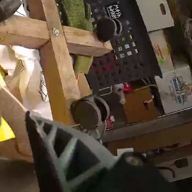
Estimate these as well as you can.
Measured from the camera, the point at <189, 155> sits behind the point at <43, 145> by 9.8 ft.
Measured from the camera, the point at <110, 139> sits behind the point at <153, 81> by 1.6 ft.
Measured from the camera, the point at <171, 174> sits behind the point at <110, 96> by 2.1 ft.
